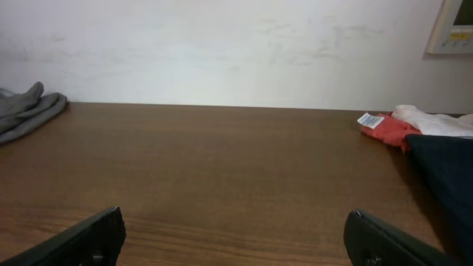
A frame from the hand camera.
The remaining forward travel before the fingers are even with the navy cloth at <442, 154> is 24.4 cm.
The side offset from the fingertips to the navy cloth at <442, 154> works out to 31.3 cm to the right.
